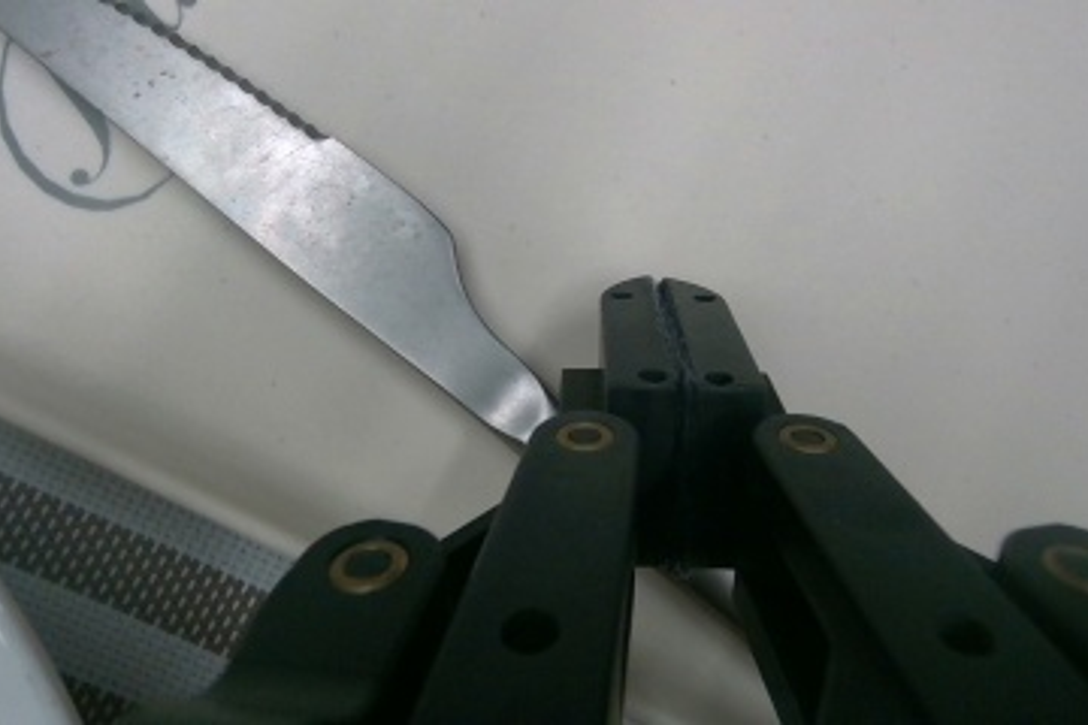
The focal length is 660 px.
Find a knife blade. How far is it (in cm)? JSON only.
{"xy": [297, 194], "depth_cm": 10.4}
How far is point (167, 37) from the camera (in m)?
0.103
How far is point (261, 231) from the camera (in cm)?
10.3
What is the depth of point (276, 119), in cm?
10.4
